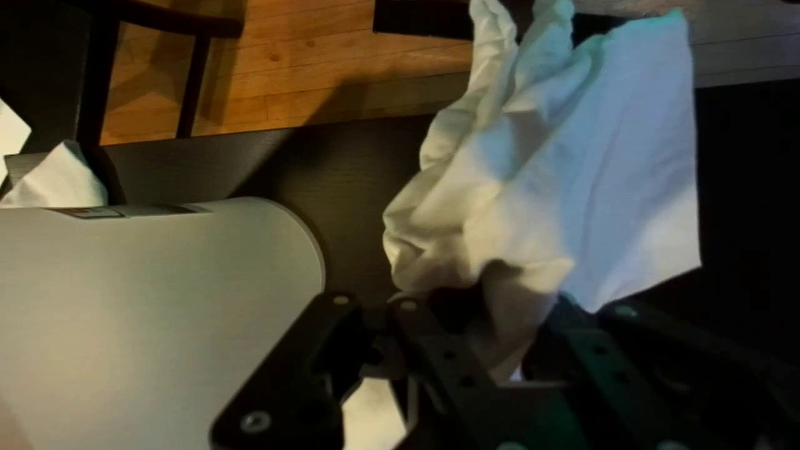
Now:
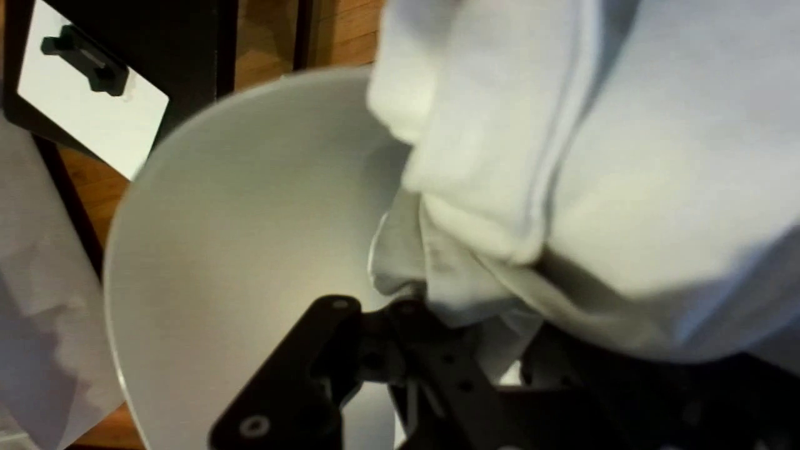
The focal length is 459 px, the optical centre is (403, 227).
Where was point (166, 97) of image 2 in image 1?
[28, 128]
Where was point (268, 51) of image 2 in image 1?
[168, 96]
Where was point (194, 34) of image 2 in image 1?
[62, 78]
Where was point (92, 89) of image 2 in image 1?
out of view
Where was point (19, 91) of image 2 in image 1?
out of view
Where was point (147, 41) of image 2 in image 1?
[18, 76]
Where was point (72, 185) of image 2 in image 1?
out of view
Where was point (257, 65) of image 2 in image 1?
[156, 106]
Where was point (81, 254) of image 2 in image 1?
out of view
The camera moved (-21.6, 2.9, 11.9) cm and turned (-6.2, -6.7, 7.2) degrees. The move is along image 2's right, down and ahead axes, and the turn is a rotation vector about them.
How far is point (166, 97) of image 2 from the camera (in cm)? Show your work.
Same point in image 1: (28, 128)
Lens distortion: small
Without the rotation = (28, 128) rotated by (6.2, 6.7, -7.2) degrees = (91, 128)
Disparity in x = 91 − 166 = -75 px
Pixels from centre = 91 − 403 = -312 px
Depth = (focal length × move right − pixels from centre × move ahead) / disparity = (459 × (-21.6) − (-312) × 11.9) / (-75) = (-9914.4 − (-3712.8)) / (-75) = -6201.6 / (-75) = 82.7 cm
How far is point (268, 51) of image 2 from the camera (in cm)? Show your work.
Same point in image 1: (168, 96)
Lens distortion: small
Without the rotation = (168, 96) rotated by (6.2, 6.7, -7.2) degrees = (209, 76)
Disparity in x = 209 − 268 = -59 px
Pixels from centre = 209 − 403 = -194 px
Depth = (focal length × move right − pixels from centre × move ahead) / disparity = (459 × (-21.6) − (-194) × 11.9) / (-59) = (-9914.4 − (-2308.6)) / (-59) = -7605.8 / (-59) = 128.9 cm
